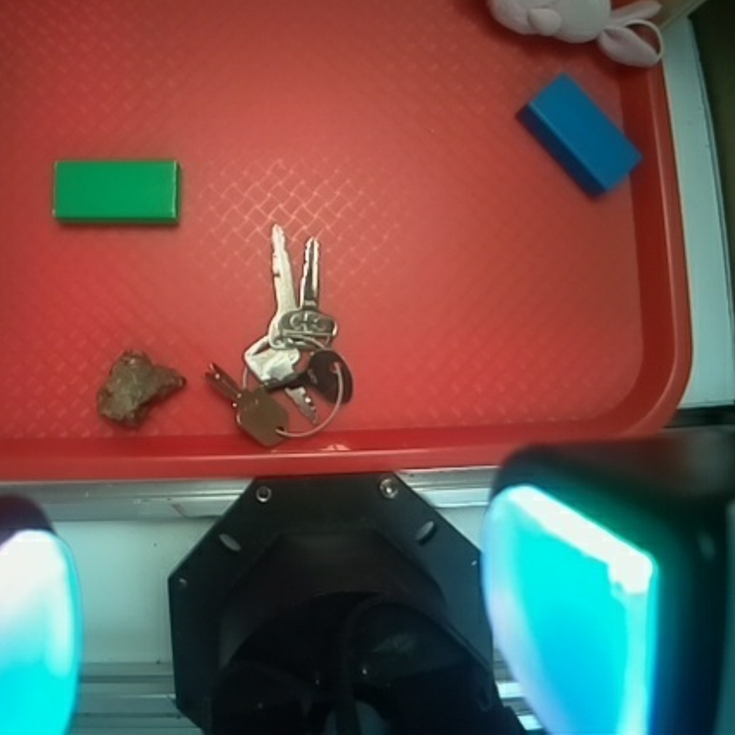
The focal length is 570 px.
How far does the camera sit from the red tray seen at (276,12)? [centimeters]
About 29.6 centimeters.
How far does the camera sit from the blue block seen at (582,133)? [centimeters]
About 28.3 centimeters.
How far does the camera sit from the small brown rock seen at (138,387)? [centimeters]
About 25.7 centimeters.
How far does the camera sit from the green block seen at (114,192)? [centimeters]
About 27.5 centimeters.
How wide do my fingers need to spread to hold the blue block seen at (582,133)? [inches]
It measures about 1.4 inches.
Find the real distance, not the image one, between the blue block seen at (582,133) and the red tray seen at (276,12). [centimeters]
approx 17.1 centimeters
